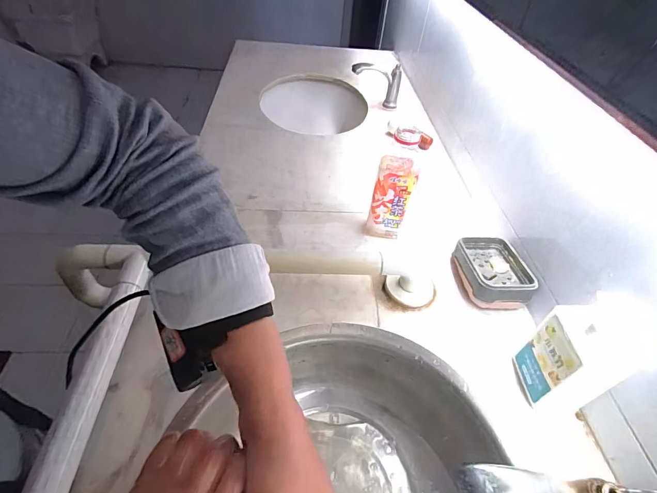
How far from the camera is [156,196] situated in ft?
0.761

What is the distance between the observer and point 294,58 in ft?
4.260

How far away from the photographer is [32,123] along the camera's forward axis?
18.5 centimetres

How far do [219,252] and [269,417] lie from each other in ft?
0.378

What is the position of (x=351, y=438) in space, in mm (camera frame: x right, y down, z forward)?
(29, 242, 453)

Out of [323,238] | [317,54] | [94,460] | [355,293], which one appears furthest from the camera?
[317,54]

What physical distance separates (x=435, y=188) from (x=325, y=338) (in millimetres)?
571

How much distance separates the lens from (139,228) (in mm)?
235

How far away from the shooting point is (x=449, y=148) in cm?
85.1

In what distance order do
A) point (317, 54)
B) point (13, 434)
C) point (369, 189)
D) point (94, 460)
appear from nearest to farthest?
point (13, 434) < point (94, 460) < point (369, 189) < point (317, 54)

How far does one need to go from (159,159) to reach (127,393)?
337mm

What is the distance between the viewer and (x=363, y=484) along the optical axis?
41.5 centimetres

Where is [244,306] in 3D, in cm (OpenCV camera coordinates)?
(-5.6, 4.0, 24.0)

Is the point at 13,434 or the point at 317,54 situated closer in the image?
the point at 13,434

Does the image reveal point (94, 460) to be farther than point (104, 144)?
Yes

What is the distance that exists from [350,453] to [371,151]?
650 millimetres

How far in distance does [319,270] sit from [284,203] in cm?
23.4

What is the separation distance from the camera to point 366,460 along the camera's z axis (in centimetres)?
43.7

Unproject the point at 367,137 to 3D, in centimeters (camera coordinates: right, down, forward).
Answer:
(9.9, -27.6, 91.4)

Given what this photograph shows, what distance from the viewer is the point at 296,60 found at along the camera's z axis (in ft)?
4.261

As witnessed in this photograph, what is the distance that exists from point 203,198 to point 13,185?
0.330 feet

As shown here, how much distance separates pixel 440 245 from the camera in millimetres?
816

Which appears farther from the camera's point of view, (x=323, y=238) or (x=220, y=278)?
(x=323, y=238)
